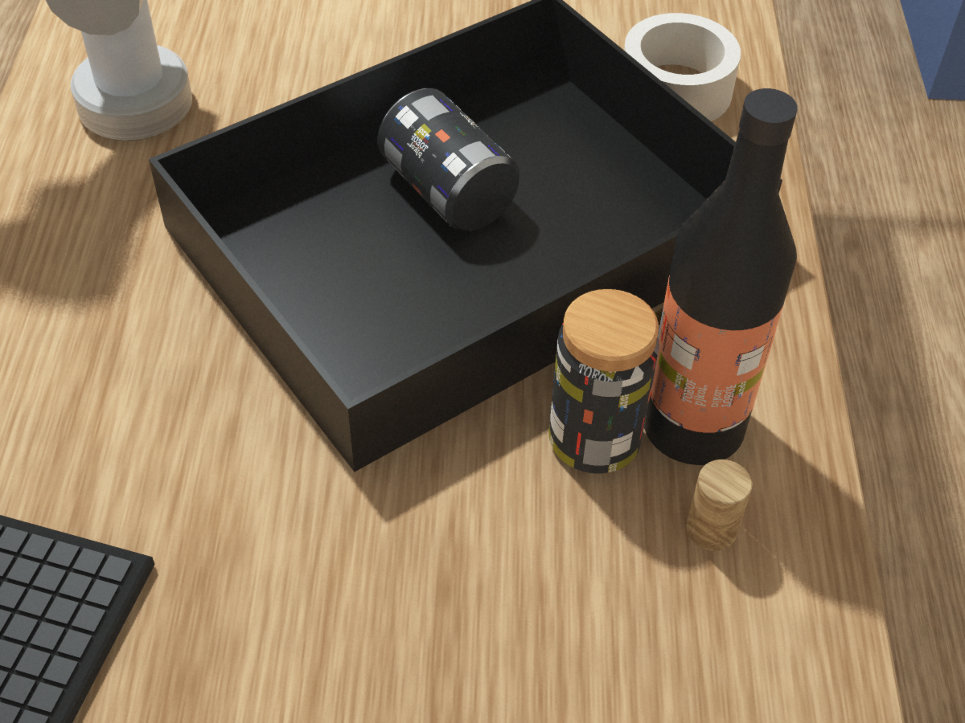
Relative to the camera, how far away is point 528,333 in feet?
3.128

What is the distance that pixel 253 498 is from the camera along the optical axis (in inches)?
36.24

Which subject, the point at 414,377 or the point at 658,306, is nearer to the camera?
the point at 414,377

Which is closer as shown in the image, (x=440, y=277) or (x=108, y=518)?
(x=108, y=518)

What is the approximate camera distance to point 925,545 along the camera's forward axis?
180.0cm

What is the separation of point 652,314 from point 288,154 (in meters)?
0.401

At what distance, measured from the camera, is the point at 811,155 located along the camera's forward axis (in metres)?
2.303

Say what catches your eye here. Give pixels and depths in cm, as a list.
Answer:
- jar (603, 380): 85.0 cm
- cylinder (718, 504): 85.7 cm

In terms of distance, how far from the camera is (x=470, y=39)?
1152mm

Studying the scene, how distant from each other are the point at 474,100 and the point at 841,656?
602 millimetres

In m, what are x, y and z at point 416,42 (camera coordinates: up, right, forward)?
(0.306, -0.063, 1.252)

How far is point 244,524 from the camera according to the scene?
90.7cm

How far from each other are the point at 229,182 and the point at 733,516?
0.508 metres

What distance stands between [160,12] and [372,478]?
0.593 metres

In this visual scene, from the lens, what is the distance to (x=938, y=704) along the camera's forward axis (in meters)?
1.652

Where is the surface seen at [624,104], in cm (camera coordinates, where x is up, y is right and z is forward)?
(22.8, 12.6, 115.6)

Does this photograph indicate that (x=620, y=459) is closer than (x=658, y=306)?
Yes

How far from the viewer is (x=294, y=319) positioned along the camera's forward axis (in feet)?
3.356
